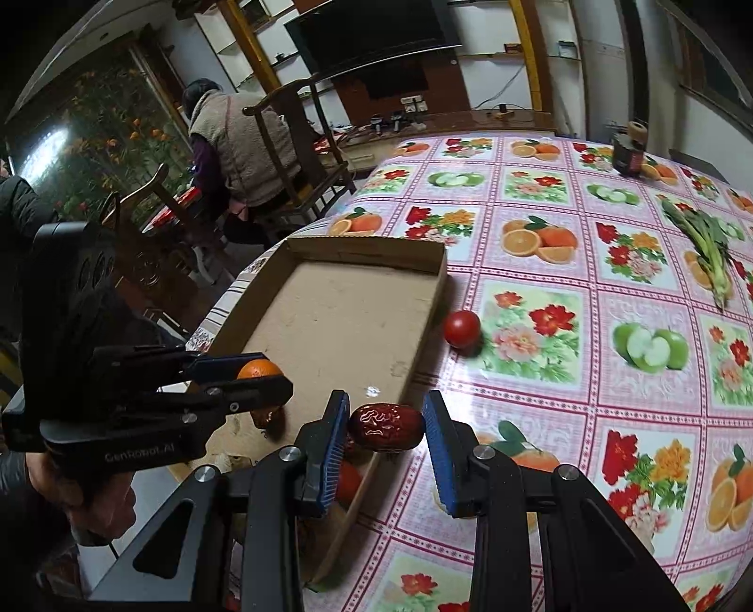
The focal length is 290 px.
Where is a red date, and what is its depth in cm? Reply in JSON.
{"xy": [386, 426], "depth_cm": 11.2}
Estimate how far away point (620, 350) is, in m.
0.183
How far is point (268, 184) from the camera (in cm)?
108.5
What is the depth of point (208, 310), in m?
0.770
